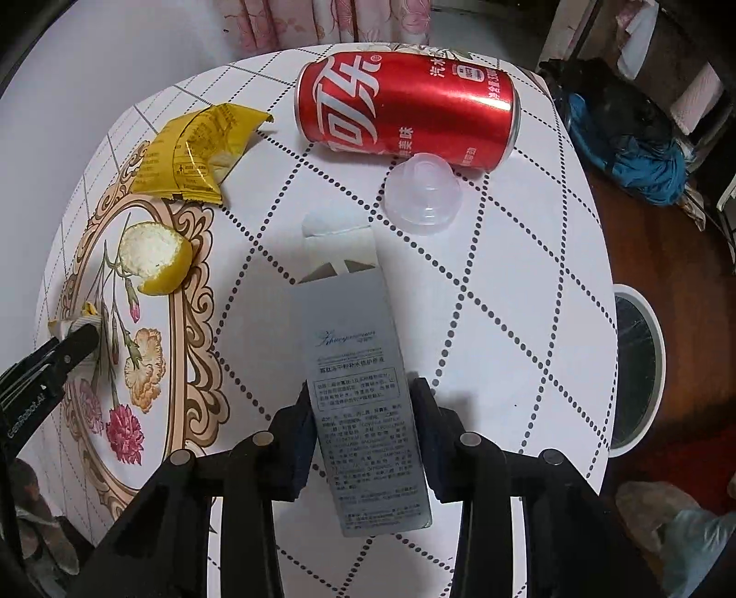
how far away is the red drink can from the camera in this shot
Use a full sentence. The distance between the lens and the red drink can is 10.5 centimeters.
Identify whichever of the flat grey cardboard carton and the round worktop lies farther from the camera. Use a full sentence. Between the flat grey cardboard carton and the round worktop, the one lying at greater depth is the round worktop.
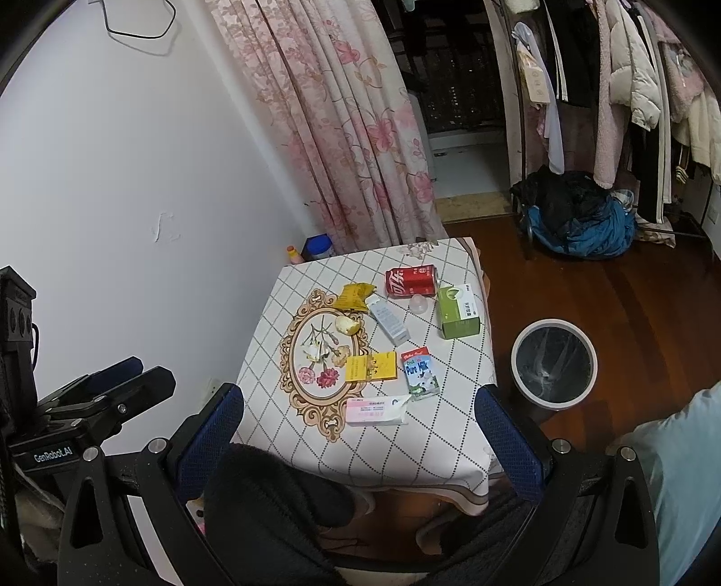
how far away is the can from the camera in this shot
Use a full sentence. The distance between the lens and the can is 57.2 centimeters.
